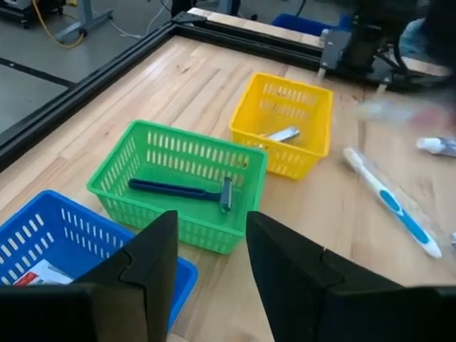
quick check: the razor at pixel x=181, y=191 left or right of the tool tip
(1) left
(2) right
1

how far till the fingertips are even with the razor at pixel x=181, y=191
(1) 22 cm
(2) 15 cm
1

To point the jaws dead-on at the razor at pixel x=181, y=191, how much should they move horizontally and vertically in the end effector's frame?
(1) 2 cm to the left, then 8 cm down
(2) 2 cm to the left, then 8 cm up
1

